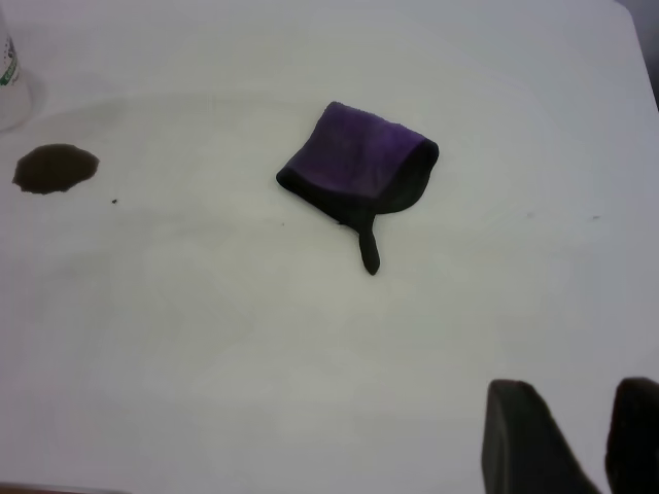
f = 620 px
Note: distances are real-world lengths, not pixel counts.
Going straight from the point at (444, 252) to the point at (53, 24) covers 478 mm.
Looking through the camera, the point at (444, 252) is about 546 mm away.
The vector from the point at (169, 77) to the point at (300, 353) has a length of 324 mm.
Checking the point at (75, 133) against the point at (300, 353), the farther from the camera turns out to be the point at (75, 133).
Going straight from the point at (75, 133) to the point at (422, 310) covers 364 mm.
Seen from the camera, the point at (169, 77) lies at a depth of 637 mm.
